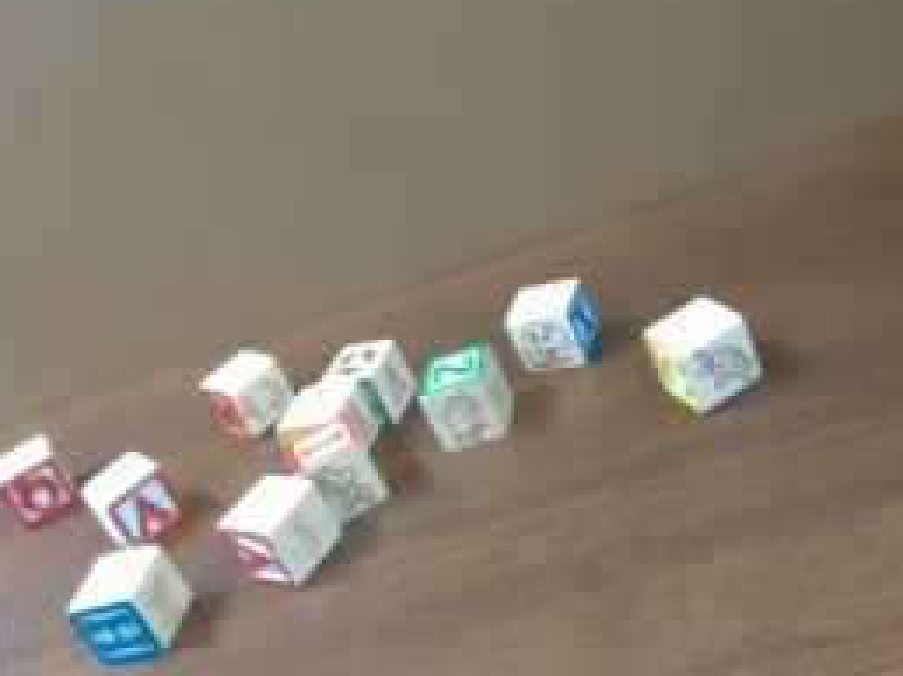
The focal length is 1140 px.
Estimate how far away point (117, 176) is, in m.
0.631
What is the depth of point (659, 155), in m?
0.630
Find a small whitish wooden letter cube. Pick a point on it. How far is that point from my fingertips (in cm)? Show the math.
Where the fingertips would meet: pixel (532, 655), depth: about 9.5 cm
Small whitish wooden letter cube: pixel (698, 341), depth: about 44.4 cm
Ahead = object depth - fingertip depth = 44.4 - 9.5 = 34.9 cm
Right of the fingertips: about 6.4 cm
Down from the fingertips: about 0.5 cm
Straight-line distance = sqrt(ahead^2 + right^2 + down^2) = sqrt(34.9^2 + 6.4^2 + 0.5^2) = 35.5 cm
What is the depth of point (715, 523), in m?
0.390
